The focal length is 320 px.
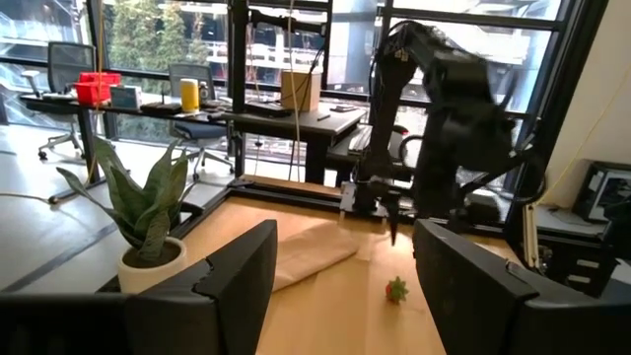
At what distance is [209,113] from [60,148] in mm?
2330

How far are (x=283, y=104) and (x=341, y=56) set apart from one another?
1962mm

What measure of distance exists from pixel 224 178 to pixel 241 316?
3082 mm

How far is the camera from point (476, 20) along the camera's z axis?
2.763 meters

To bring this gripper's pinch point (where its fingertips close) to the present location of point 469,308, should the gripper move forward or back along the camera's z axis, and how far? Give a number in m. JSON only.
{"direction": "back", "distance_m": 0.036}

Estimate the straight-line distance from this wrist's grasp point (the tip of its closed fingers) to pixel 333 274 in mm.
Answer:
522

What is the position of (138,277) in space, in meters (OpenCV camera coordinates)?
(-0.256, 0.137, 0.450)

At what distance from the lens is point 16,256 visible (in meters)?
1.751

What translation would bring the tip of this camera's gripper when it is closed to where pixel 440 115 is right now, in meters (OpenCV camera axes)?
(0.149, -0.104, 0.307)

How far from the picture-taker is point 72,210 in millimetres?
2250

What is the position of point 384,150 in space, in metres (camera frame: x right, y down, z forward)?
(0.150, -0.070, 0.735)

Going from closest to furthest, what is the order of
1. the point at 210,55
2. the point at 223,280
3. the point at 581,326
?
1. the point at 581,326
2. the point at 223,280
3. the point at 210,55

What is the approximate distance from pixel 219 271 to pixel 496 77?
3.406 meters

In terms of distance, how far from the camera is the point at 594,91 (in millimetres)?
2537

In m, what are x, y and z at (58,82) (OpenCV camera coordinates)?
(-2.533, -0.960, 3.080)

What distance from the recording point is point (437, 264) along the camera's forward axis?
88 millimetres

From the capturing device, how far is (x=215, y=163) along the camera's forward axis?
3.363 m

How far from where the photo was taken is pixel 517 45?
2.778 metres

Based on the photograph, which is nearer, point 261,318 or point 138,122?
point 261,318

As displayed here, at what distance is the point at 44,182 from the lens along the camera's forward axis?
102.00 inches

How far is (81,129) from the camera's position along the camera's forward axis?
263.8cm

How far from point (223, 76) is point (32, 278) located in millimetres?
2311

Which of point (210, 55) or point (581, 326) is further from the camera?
point (210, 55)

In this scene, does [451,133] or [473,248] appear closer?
[473,248]

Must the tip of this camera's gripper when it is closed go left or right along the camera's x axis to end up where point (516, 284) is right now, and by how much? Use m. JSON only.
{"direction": "right", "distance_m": 0.029}

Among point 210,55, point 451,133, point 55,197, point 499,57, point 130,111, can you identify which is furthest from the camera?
point 210,55

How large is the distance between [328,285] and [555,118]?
1.959 feet
